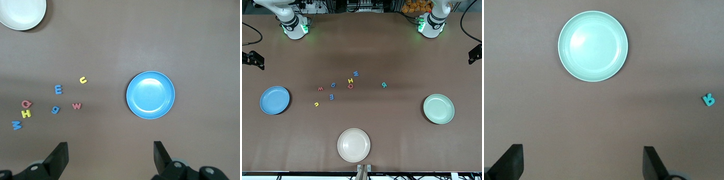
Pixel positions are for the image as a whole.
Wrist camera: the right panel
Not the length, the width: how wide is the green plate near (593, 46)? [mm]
It measures about 202 millimetres.
